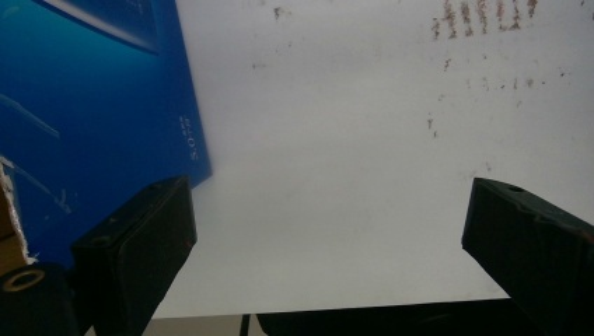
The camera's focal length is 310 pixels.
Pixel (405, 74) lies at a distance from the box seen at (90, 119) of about 8.1 inches.
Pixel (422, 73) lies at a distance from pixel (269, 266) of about 8.1 inches.
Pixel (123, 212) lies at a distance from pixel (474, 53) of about 9.8 inches.
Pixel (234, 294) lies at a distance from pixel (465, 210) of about 8.6 inches.
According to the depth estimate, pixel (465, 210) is 9.9 inches from the camera.
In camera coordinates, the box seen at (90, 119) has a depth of 5.0 inches.
